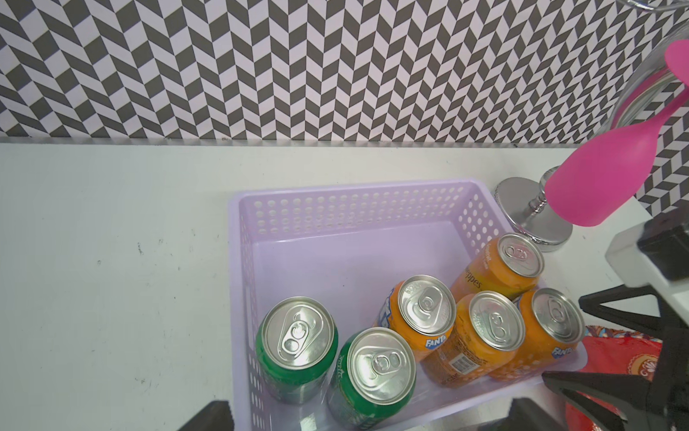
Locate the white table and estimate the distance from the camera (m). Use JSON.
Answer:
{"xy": [75, 256], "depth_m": 0.344}

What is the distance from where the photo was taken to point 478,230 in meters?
0.41

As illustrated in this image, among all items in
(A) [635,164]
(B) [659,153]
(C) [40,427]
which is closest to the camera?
(C) [40,427]

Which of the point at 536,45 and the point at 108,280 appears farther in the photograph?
the point at 536,45

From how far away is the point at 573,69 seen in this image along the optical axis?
559 mm

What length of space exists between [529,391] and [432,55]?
47.8cm

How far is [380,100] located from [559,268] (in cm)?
39.8

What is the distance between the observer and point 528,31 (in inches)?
19.52

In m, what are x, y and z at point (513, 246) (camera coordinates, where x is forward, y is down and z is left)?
(0.312, 0.033, -0.187)

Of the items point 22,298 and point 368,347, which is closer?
point 368,347

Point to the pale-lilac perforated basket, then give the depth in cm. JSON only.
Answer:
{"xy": [347, 198], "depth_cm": 38.0}

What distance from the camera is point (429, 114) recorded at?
1.874 ft

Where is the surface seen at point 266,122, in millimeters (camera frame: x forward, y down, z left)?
(513, -145, 131)

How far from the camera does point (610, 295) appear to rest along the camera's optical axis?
0.26m

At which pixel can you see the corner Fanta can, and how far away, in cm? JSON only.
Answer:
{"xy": [558, 323], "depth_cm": 26.1}

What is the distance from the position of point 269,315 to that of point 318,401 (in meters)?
0.13

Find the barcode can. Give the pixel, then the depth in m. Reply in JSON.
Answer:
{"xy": [494, 328], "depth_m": 0.249}

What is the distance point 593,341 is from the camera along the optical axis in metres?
0.34

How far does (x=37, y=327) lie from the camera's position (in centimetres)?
29.4

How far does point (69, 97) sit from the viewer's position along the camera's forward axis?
42.6cm

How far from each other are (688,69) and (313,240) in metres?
0.40
